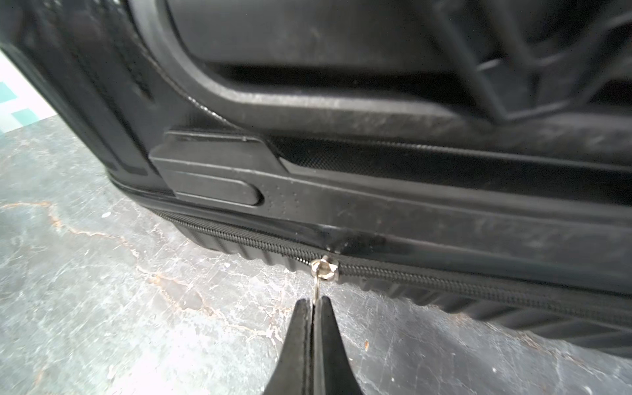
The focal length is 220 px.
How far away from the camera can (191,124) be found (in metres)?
0.067

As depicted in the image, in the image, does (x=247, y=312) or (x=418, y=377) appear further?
(x=247, y=312)

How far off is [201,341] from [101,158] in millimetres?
152

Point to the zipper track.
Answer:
(444, 280)

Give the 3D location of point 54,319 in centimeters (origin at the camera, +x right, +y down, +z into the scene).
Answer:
(-22.8, 10.5, 19.6)

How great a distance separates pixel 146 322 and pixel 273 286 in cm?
11.0

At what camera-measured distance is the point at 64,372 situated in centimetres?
17.1

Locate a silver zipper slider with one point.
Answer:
(325, 268)

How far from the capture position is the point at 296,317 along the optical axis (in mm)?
81

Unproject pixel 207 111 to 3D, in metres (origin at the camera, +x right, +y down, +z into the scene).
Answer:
(-0.029, -0.021, 0.062)

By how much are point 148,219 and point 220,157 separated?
0.251 m

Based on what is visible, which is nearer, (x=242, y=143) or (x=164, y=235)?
(x=242, y=143)

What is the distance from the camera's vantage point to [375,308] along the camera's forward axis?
18.6 centimetres

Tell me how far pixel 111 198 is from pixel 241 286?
222 mm

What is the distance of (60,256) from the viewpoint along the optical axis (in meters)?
0.236

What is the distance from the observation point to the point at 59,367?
174 millimetres

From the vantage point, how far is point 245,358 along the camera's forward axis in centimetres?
17.1

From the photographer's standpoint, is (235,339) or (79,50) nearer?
(79,50)

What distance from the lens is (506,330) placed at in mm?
171
